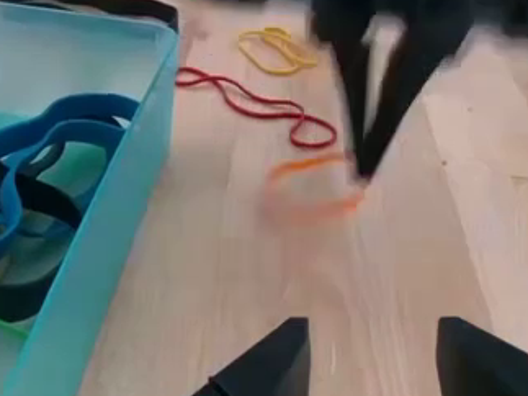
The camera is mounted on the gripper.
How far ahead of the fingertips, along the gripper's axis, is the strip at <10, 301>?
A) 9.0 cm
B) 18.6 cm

A) 9.0 cm

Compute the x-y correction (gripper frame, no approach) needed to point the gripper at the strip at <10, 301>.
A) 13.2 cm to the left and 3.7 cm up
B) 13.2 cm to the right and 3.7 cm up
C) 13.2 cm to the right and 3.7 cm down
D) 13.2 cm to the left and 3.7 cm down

D) 13.2 cm to the left and 3.7 cm down

